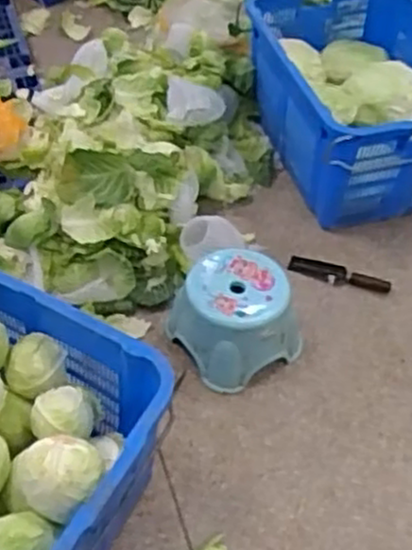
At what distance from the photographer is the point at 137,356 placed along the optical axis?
4.226 feet

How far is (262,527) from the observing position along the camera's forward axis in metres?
1.453

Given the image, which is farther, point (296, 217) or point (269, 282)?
point (296, 217)

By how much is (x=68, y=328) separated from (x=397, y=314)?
32.68 inches

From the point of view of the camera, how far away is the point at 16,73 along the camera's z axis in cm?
217.2

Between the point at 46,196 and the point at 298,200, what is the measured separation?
2.234ft

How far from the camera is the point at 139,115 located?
6.289 ft

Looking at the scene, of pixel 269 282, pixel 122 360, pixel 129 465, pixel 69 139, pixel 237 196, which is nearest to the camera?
pixel 129 465

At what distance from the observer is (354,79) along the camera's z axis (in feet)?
6.755

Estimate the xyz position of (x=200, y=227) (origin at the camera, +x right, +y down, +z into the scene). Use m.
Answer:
(-0.014, -0.116, 1.816)

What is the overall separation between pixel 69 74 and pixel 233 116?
49.8cm

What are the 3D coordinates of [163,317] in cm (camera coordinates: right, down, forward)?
(-10.3, 10.0, 175.8)

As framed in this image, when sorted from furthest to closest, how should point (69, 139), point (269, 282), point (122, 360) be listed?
point (69, 139) > point (269, 282) > point (122, 360)

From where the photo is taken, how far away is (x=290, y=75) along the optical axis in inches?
72.98

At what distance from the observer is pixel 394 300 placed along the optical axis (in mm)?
1828

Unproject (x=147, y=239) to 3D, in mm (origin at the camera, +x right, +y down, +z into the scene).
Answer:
(-142, -88, 1796)

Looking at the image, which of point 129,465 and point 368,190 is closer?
point 129,465

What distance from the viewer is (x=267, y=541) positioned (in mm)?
1437

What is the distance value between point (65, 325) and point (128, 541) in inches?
16.97

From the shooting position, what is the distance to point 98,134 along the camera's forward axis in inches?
74.62

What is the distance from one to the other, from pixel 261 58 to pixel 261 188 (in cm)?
35.6

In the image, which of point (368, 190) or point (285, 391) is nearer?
point (285, 391)

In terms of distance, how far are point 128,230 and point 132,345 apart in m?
0.541
